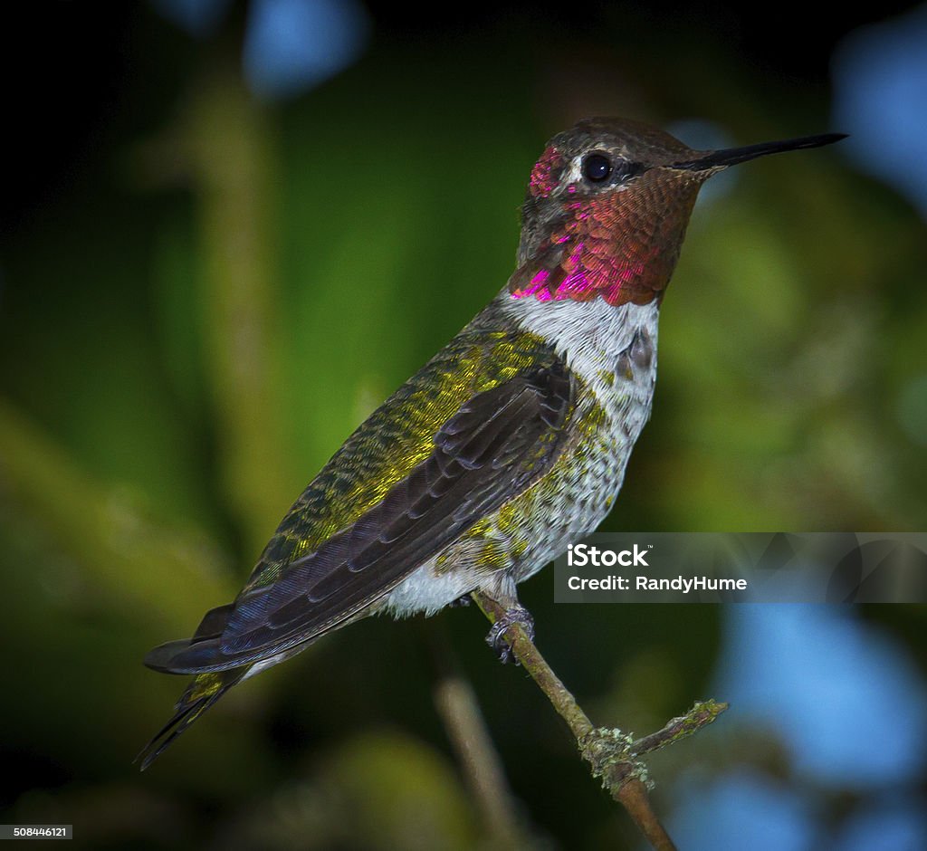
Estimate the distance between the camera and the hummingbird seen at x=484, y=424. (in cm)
About 15.9 cm from the camera.
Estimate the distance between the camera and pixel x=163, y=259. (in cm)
About 19.8 cm from the camera.
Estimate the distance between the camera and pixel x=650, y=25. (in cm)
About 21.3 cm from the camera.
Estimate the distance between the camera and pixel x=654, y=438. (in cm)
About 19.6 cm from the camera.
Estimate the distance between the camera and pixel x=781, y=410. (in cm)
About 19.7 cm from the camera.
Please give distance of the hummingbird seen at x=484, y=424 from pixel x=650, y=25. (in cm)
Looks like 8.2 cm.
